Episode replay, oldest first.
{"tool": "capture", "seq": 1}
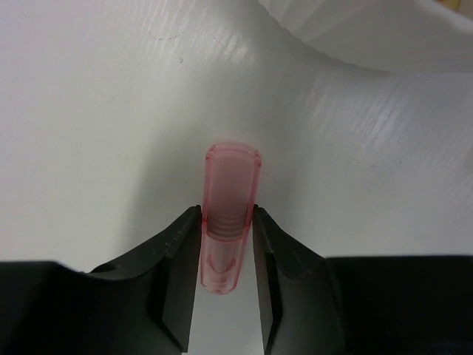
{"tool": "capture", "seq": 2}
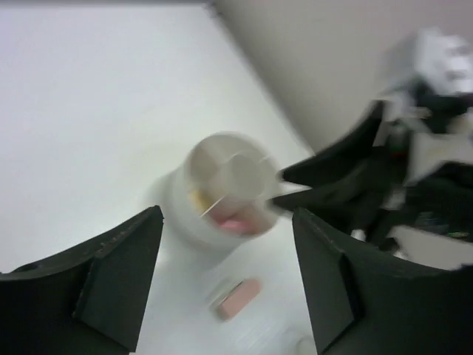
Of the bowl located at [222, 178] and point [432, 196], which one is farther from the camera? The bowl located at [222, 178].
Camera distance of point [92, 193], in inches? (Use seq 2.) 14.9 inches.
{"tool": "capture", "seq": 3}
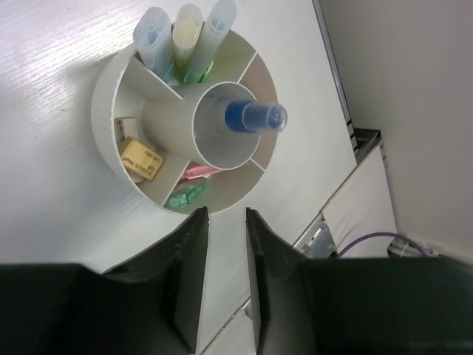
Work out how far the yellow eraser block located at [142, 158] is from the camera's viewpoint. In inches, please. 9.1 inches.
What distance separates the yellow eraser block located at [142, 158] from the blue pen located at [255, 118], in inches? 3.9 inches.
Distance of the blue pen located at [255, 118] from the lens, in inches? 7.4 inches.
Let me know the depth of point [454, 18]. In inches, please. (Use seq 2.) 16.7 inches.
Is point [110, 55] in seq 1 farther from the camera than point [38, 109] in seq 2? No.
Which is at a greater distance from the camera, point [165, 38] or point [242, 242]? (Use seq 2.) Point [165, 38].
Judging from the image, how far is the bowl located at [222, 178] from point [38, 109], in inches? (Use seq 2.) 10.8 inches.
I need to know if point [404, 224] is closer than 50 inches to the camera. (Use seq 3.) Yes.
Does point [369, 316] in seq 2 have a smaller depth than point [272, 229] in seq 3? Yes.
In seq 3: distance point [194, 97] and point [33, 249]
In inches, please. 7.6 inches.
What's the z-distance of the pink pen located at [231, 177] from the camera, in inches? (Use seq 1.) 5.5 inches.
